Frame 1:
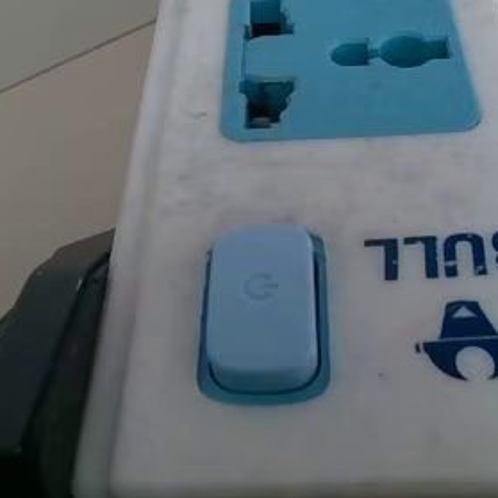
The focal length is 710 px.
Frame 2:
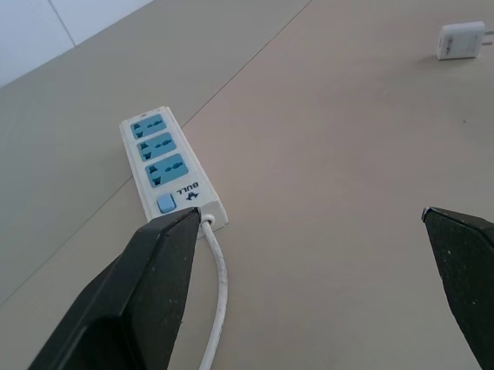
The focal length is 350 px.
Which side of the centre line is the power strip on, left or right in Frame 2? left
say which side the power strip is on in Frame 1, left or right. right
